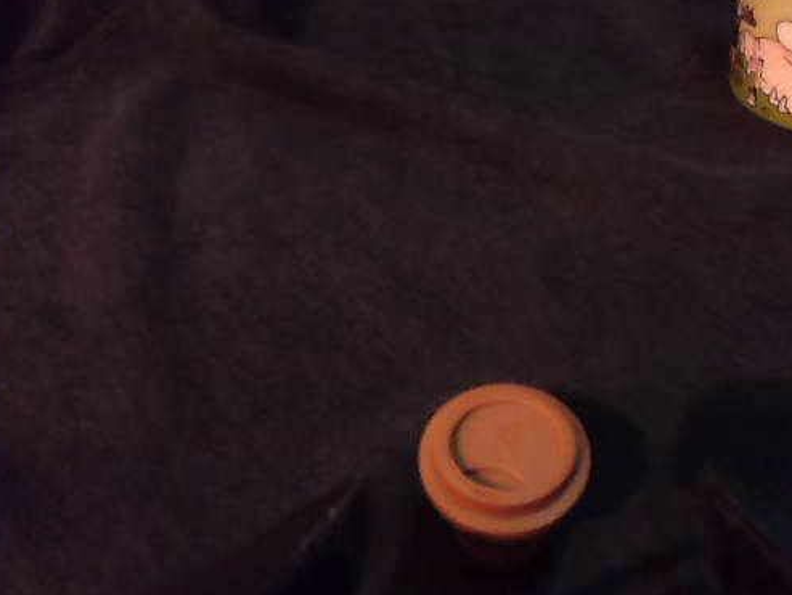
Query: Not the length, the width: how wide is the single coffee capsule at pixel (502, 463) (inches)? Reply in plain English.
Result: The width of the single coffee capsule at pixel (502, 463) is 1.1 inches.
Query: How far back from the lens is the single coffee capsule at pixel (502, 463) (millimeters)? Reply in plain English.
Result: The z-distance from the camera to the single coffee capsule at pixel (502, 463) is 120 millimeters.
